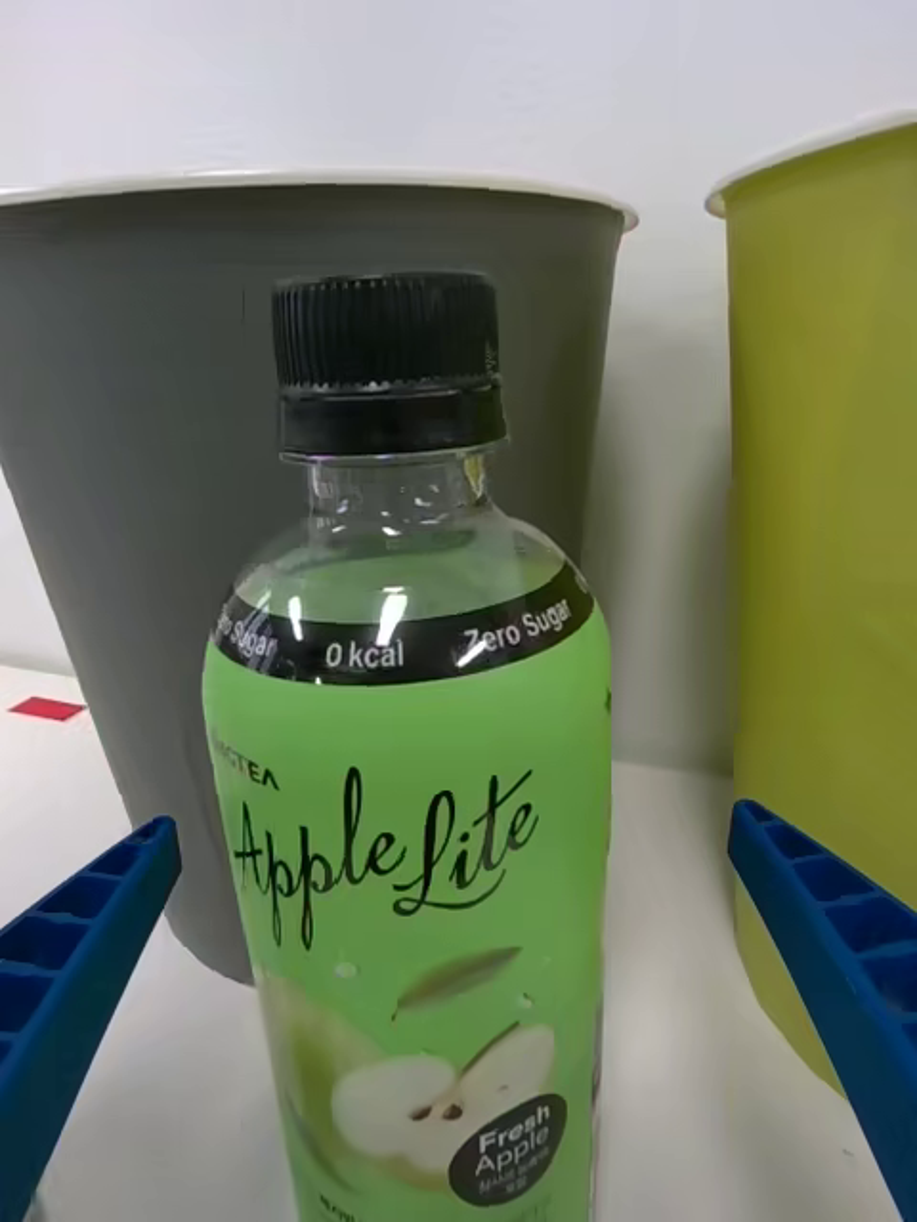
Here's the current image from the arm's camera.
Q1. depth from camera for the black cap
(in millimeters)
A1. 90 mm.

Q2. How wide must the gripper open to fit around the black cap? (in millimeters)
A2. Best guess: 29 mm.

Q3. What depth would a depth sensor at the camera report for the gray bin? (in millimeters)
A3. That's 155 mm.

Q4. I'd like the distance from the camera to the green-labelled bottle. (in millimeters)
A4. Estimated at 89 mm.

